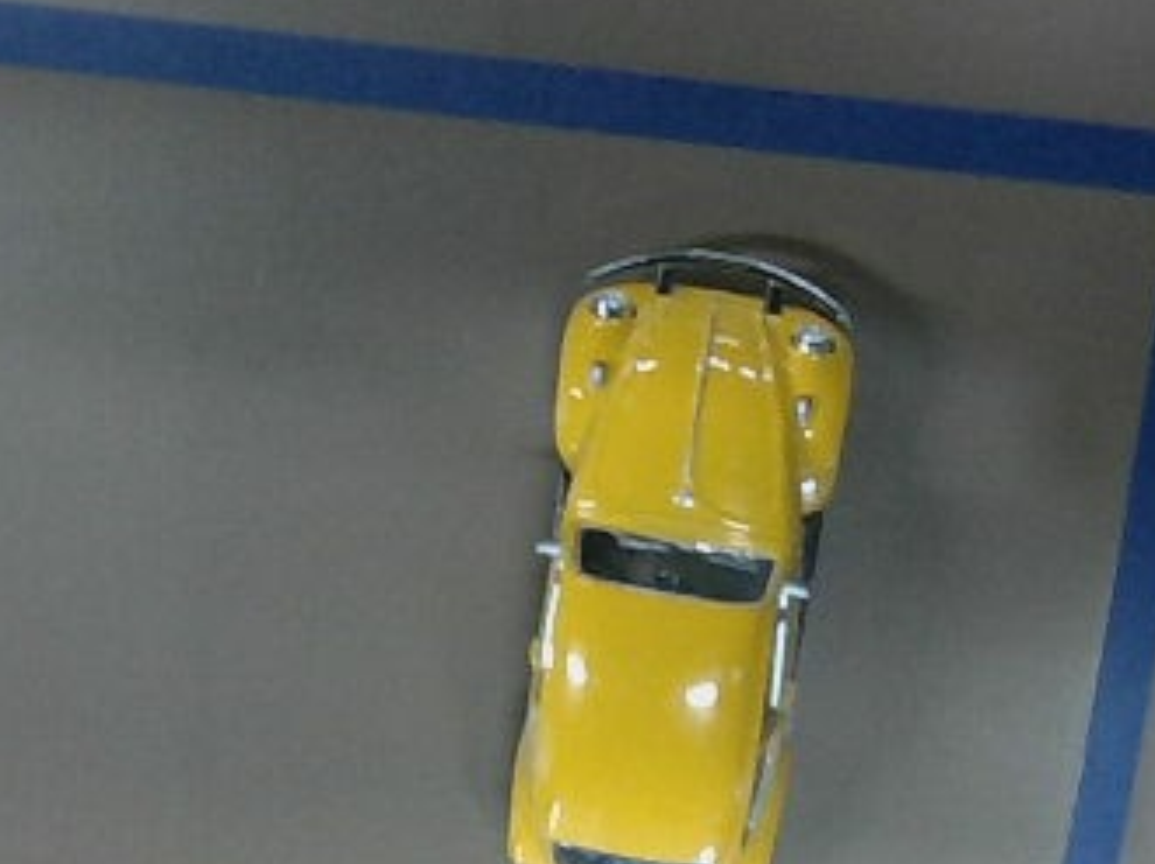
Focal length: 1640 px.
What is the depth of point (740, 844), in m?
0.297
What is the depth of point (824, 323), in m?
0.278
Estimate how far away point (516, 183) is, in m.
0.282
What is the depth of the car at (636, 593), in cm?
28.5
